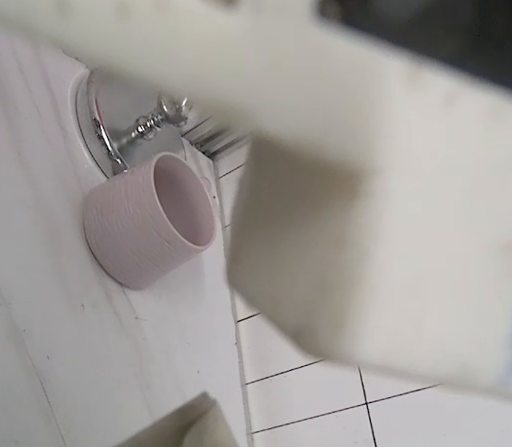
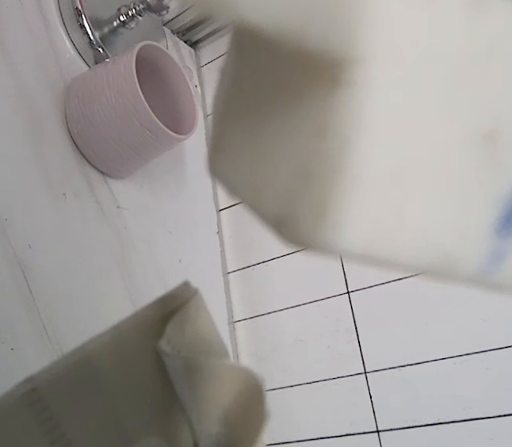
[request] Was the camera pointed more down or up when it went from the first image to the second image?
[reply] down
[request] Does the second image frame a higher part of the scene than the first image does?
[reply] no
